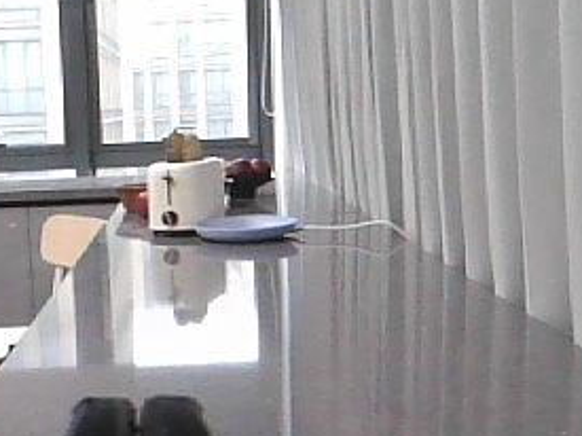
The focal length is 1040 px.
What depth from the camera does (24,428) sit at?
37.11 inches

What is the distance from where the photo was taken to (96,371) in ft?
3.72

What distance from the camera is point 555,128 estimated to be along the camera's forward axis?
132.2 centimetres

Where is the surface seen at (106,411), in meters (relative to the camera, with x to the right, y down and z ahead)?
(-0.020, 0.021, 0.113)

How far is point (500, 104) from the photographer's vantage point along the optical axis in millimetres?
1495

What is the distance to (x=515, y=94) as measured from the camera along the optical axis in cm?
145.4

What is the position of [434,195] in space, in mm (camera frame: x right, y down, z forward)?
(248, -39, 1883)

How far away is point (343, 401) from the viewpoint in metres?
1.01

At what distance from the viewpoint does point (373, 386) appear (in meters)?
1.06

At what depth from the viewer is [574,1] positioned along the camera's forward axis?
1.19 metres

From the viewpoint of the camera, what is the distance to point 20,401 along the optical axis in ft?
3.36
